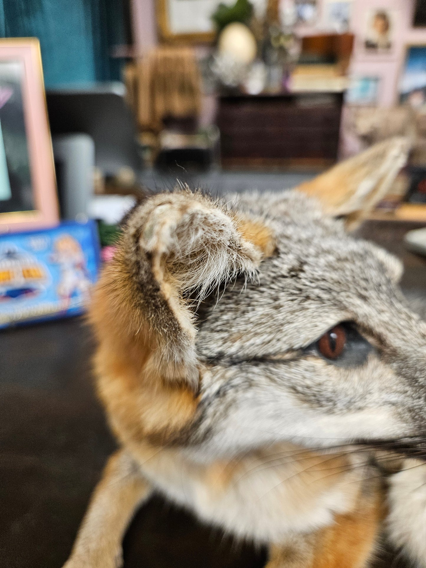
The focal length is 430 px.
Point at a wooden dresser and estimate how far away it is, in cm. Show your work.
Location: (279, 130)
Edge pixels: (220, 132), (340, 125)
Size in pixels = sqrt((340 - 220)^2 + (132 - 125)^2) = 120 px
Physical size ≈ 59.9 cm
Depth = focal length * physical size / size in pixels = 430 * 59.9 / 120 = 214.6 cm
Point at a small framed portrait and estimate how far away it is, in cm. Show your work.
Location: (379, 31)
Edge pixels: (377, 53), (381, 8)
Size in pixels = sqrt((381 - 377)^2 + (53 - 8)^2) = 45 px
Physical size ≈ 19.9 cm
Depth = focal length * physical size / size in pixels = 430 * 19.9 / 45 = 190.2 cm
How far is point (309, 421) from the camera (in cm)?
36.0
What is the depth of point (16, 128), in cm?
46.7
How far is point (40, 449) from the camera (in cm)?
34.6
